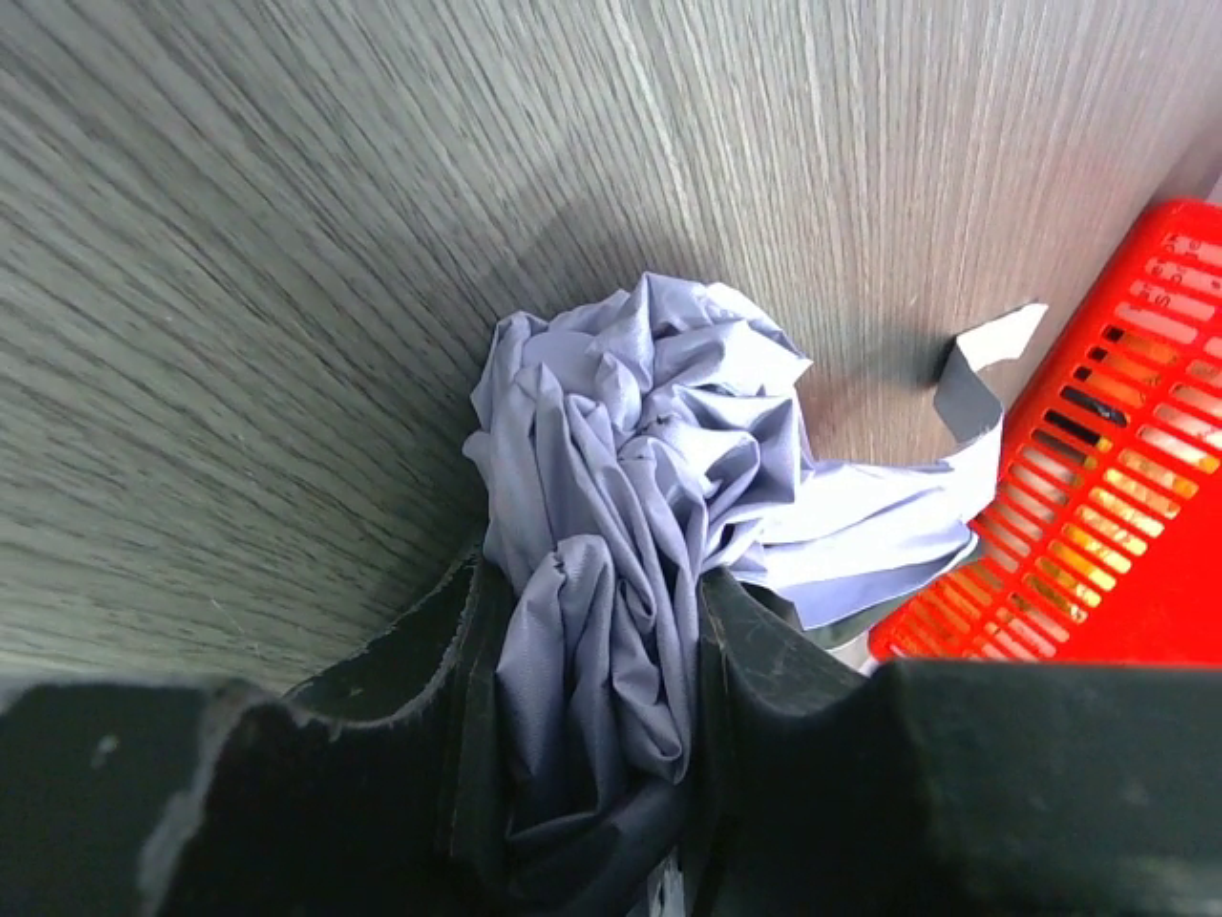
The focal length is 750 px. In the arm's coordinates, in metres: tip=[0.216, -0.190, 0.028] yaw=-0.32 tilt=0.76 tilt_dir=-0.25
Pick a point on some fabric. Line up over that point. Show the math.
Fabric: pixel (642, 457)
Spot straight below the gripper: (535, 501)
Gap right in the image ≈ -0.001 m
Gap up in the image ≈ 0.038 m
Image right, in the arm's axes = (cos(yaw), sin(yaw)) = (cos(-0.32), sin(-0.32)) = (0.949, -0.315)
Image up, in the arm's axes = (-sin(yaw), cos(yaw)) = (0.315, 0.949)
Move = gap right * image right + gap up * image up = -0.001 * (0.949, -0.315) + 0.038 * (0.315, 0.949) = (0.011, 0.036) m
New position = tip + move = (0.216, -0.190) + (0.011, 0.036) = (0.227, -0.154) m
Length of the move = sqrt(0.011^2 + 0.036^2) = 0.038 m
Lined up before the move (within 0.02 m)? 0.038 >= 0.02, so no
